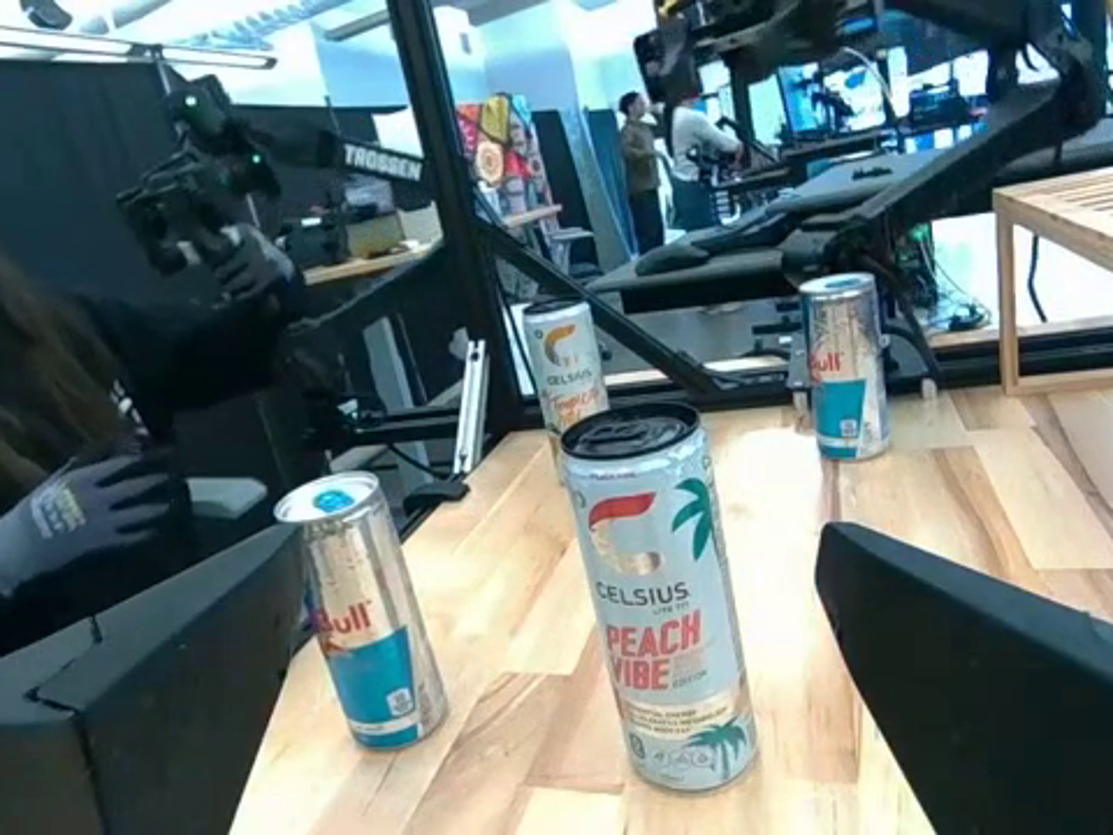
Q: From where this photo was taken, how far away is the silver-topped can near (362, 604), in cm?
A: 36.1 cm
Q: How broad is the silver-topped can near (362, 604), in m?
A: 0.052 m
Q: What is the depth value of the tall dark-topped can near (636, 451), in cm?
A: 27.1 cm
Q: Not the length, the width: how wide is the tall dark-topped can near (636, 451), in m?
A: 0.054 m
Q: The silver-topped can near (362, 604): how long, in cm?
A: 14.3 cm
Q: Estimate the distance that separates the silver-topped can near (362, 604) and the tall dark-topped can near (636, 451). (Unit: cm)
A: 16.5 cm
